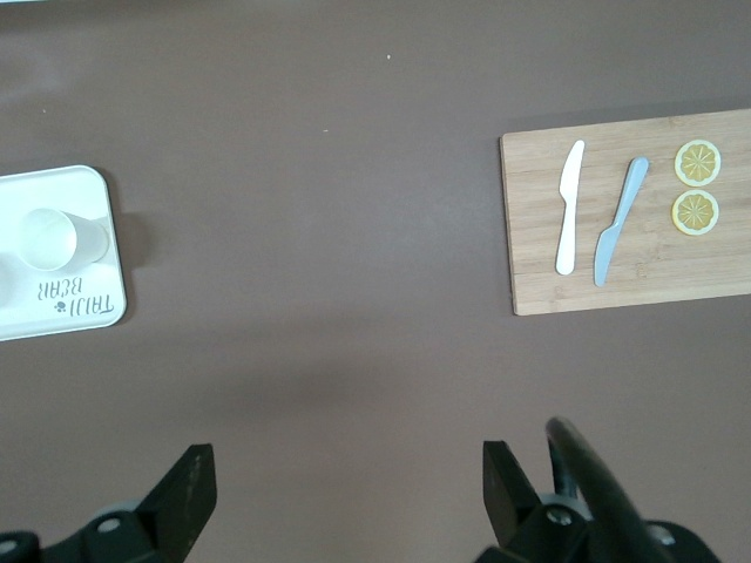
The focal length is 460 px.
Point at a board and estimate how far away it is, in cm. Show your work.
Location: (661, 264)
Opposite edges: (623, 122), (641, 303)
Span in pixels = sqrt((641 - 623)^2 + (303 - 122)^2) = 182 px
Physical span: about 23.6 cm
Depth = focal length * physical span / span in pixels = 460 * 23.6 / 182 = 59.6 cm
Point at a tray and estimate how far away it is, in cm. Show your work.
Location: (66, 299)
Opposite edges: (42, 171), (64, 331)
Span in pixels = sqrt((64 - 42)^2 + (331 - 171)^2) = 162 px
Physical span: about 22.1 cm
Depth = focal length * physical span / span in pixels = 460 * 22.1 / 162 = 62.8 cm
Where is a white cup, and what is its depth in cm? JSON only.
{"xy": [55, 239], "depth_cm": 61.4}
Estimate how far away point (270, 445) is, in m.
0.630
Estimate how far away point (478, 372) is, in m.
0.616
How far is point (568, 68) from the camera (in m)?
0.590
